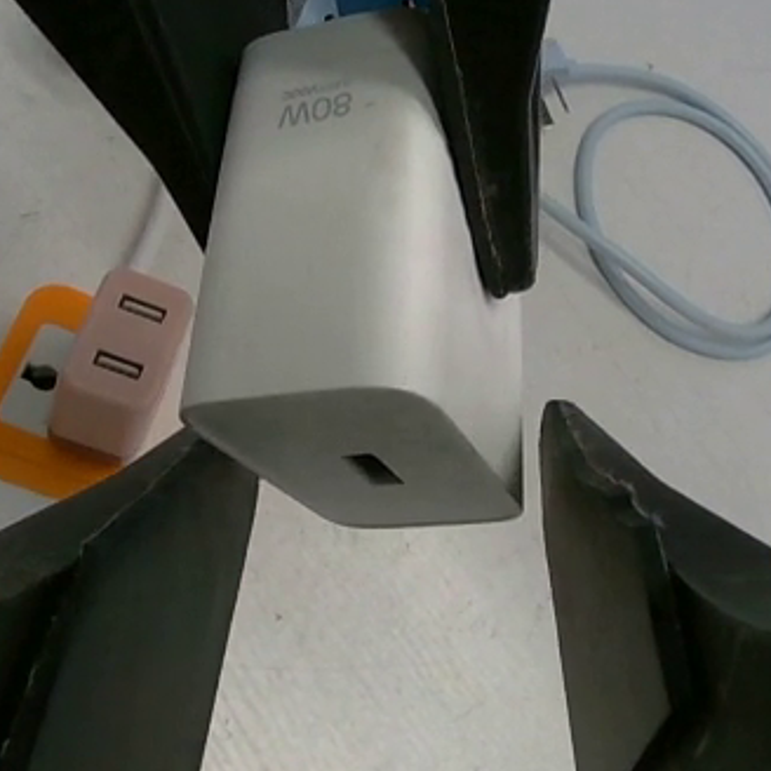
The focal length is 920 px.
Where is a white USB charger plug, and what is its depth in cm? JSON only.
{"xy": [353, 370], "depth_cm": 9.8}
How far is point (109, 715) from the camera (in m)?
0.084
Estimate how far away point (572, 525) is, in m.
0.114
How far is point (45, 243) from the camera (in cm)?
32.2
